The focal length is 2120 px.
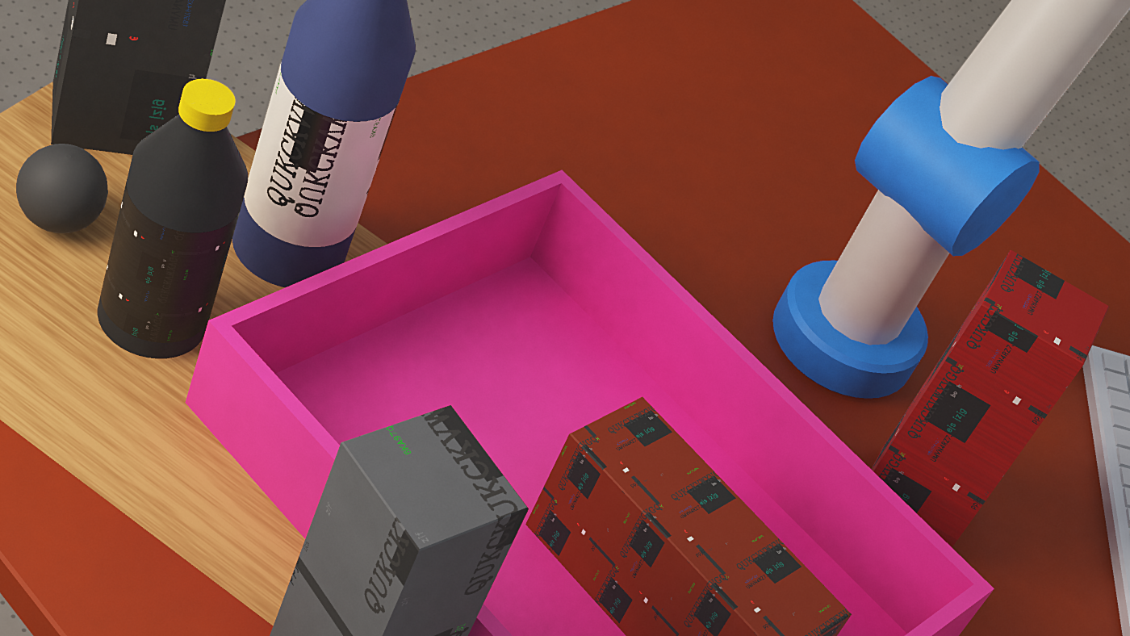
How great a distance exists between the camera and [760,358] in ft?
4.861

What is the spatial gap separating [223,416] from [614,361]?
0.947 feet

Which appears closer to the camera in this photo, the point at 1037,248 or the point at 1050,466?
the point at 1050,466

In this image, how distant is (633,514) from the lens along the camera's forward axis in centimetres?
122.9

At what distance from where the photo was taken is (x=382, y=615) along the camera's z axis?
1068mm

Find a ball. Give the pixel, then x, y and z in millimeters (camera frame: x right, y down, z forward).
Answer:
(61, 188), at (-312, -80, 1317)

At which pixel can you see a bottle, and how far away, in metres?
[174,228], 1.231 metres

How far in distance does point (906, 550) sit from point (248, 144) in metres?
0.527

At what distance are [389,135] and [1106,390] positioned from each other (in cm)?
55.4

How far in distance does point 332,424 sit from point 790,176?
483mm

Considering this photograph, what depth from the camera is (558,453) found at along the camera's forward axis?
135.6cm

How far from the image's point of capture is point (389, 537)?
1044 mm

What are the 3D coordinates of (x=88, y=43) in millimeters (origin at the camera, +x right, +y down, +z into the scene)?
(-303, -175, 1350)

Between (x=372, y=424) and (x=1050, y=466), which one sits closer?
(x=372, y=424)

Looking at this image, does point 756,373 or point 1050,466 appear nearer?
point 756,373

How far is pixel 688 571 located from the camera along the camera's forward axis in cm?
121.0

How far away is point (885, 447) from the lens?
1423mm

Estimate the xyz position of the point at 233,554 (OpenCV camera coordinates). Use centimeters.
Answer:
(-19.2, 13.7, 122.8)

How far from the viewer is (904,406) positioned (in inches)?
58.83
